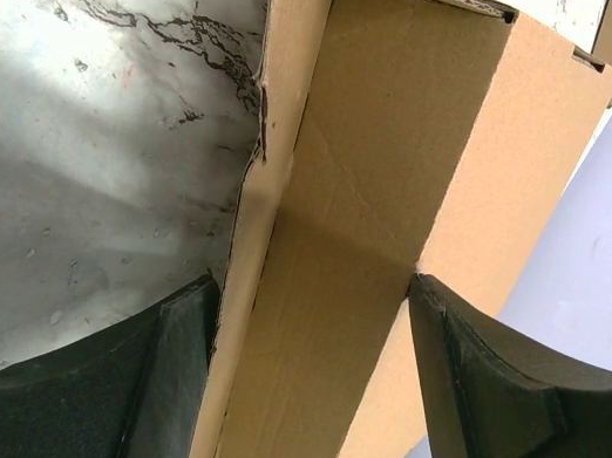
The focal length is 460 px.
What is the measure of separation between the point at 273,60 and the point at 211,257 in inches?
3.00

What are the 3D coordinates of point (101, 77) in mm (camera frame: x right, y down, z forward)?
(-47, -35, 109)

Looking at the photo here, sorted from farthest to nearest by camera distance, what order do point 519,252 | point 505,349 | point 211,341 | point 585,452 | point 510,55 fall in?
point 519,252, point 211,341, point 510,55, point 505,349, point 585,452

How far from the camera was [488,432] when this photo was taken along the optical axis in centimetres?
7.3

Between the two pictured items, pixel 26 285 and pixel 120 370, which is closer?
pixel 120 370

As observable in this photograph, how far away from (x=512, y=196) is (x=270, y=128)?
4.28 inches

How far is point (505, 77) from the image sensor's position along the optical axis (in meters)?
0.116

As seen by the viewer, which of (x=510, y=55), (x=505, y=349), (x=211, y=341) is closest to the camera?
(x=505, y=349)

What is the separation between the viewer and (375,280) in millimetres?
143

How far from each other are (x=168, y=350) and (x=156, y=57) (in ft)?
0.232

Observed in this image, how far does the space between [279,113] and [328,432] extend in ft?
0.379

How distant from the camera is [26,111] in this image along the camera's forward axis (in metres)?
0.101

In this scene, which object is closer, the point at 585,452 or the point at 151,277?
the point at 585,452

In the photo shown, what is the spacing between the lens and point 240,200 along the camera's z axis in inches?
5.31

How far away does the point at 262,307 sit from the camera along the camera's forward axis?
0.560 ft

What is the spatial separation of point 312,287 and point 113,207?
0.067 meters

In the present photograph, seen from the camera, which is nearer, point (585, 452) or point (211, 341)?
point (585, 452)

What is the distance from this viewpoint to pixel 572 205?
2.211 feet

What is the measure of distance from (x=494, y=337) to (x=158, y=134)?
3.86 inches

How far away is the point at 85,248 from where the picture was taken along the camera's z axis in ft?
0.420

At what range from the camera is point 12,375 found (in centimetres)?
7.2

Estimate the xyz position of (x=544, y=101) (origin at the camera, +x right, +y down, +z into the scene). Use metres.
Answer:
(0.082, -0.044, 0.151)

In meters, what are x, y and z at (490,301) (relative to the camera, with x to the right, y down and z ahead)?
(0.105, 0.041, 0.255)
